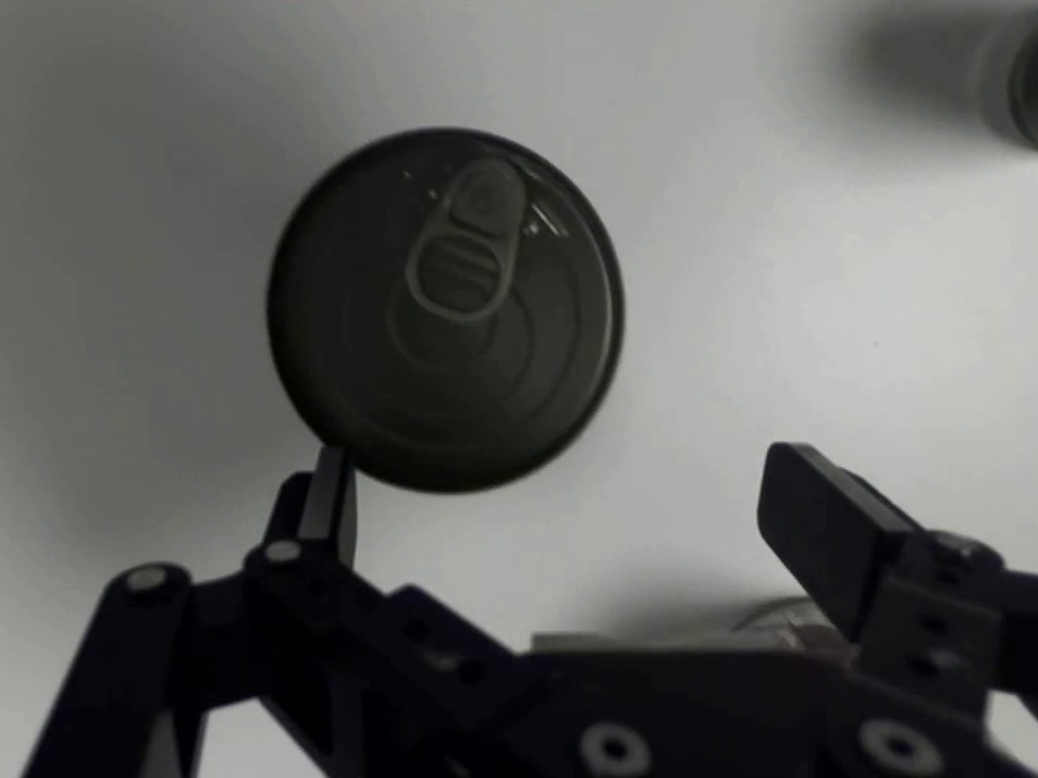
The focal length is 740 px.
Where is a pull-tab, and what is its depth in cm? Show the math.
Pixel: (461, 259)
Opposite edges: (449, 319), (483, 160)
Size in pixels = sqrt((483 - 449)^2 + (319 - 160)^2) = 163 px
True size ≈ 3.2 cm
Depth = focal length * true size / size in pixels = 740 * 3.2 / 163 = 14.5 cm
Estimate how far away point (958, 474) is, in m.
0.245
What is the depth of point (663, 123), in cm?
23.9
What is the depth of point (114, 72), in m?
0.262
